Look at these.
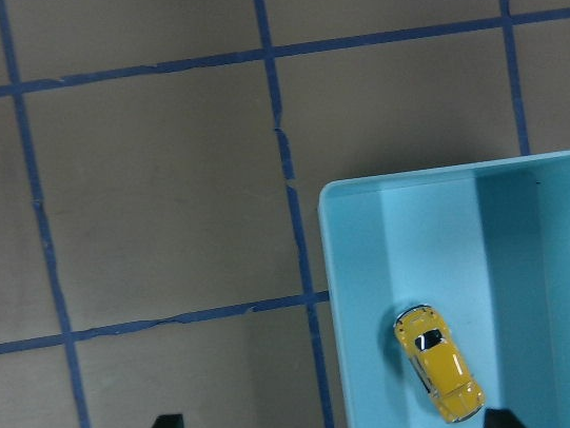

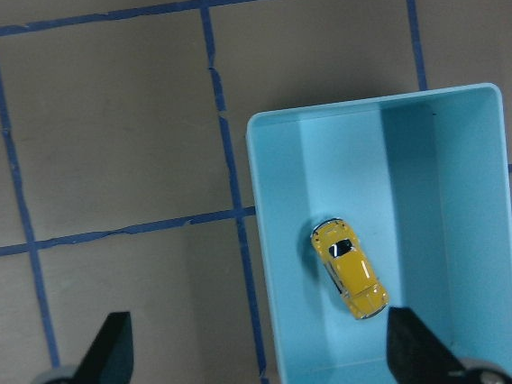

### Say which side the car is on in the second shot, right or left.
Right

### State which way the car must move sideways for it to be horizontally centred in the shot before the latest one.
Left

